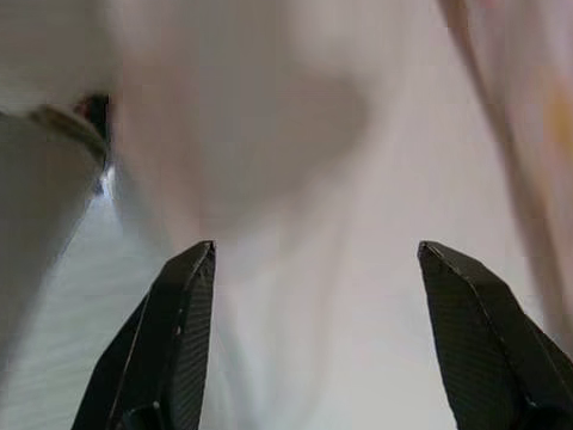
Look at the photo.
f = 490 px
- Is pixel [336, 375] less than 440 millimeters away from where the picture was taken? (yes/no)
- Yes
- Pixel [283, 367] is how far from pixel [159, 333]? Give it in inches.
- 5 inches
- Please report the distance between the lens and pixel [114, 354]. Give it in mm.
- 77 millimeters
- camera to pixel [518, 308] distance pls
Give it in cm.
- 8 centimeters
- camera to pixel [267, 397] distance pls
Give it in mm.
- 196 millimeters
